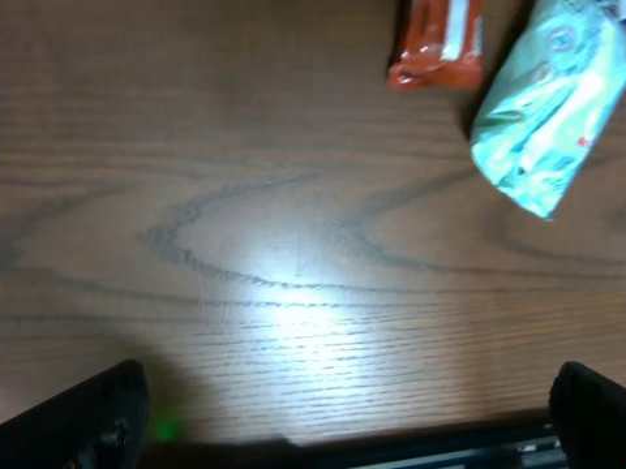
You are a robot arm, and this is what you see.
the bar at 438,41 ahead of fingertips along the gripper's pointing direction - 0.173 meters.
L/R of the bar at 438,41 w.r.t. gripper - Right.
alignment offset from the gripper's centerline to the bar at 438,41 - Right by 0.048 meters, then up by 0.066 meters.
